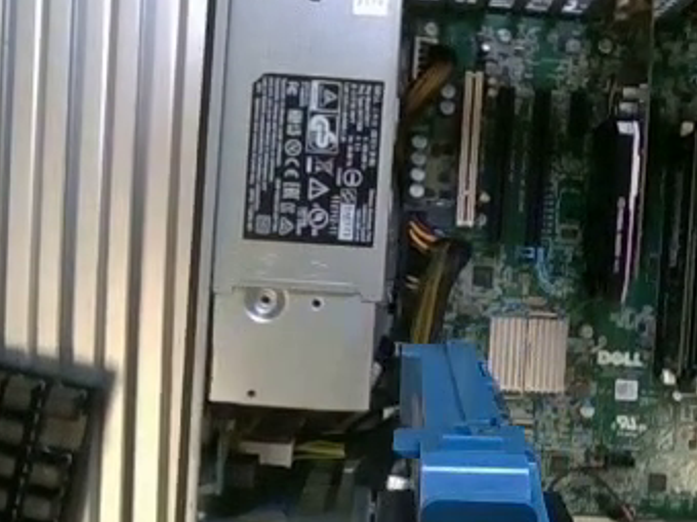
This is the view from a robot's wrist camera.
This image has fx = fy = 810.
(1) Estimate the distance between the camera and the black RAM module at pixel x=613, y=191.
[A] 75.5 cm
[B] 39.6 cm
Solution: [B] 39.6 cm
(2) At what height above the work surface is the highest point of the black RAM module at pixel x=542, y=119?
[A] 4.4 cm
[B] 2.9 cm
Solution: [B] 2.9 cm
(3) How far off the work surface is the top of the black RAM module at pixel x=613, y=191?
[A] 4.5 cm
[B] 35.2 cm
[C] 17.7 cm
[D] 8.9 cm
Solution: [D] 8.9 cm
